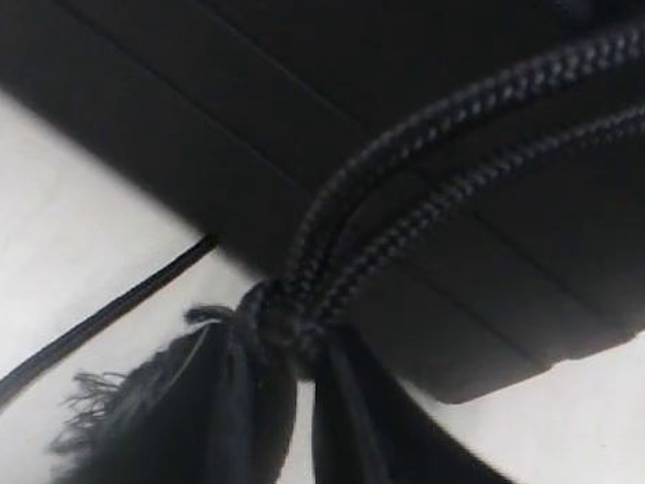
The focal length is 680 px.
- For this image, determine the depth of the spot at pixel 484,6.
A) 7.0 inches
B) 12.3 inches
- A
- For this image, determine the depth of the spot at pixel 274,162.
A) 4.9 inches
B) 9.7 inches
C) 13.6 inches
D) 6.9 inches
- B
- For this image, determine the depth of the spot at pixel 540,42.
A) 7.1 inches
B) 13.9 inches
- A
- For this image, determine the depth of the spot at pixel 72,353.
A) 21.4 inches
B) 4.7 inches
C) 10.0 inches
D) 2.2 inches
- C
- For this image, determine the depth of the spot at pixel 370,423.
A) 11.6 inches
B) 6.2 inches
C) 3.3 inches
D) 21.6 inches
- C
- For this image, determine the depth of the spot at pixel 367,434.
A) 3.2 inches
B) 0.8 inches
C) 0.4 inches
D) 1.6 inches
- A
